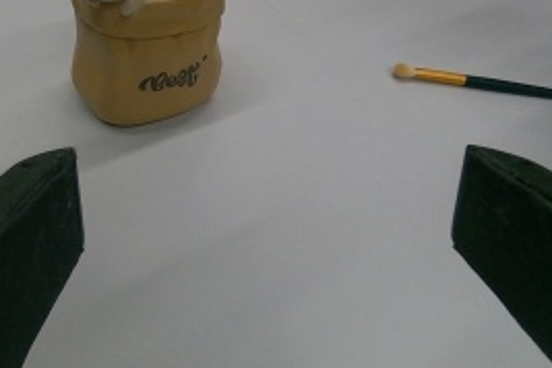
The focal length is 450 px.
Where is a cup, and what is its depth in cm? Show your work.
Location: (147, 27)
Edges: (77, 22), (220, 22)
Span in the image = 220 − 77 = 143 px
Actual span ≈ 7.1 cm
Depth = focal length × actual span ÷ span in the image = 450 × 7.1 ÷ 143 = 22.3 cm
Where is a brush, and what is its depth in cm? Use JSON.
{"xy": [497, 83], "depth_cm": 30.6}
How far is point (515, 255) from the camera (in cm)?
7.6
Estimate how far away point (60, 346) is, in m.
0.174
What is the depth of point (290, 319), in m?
0.189
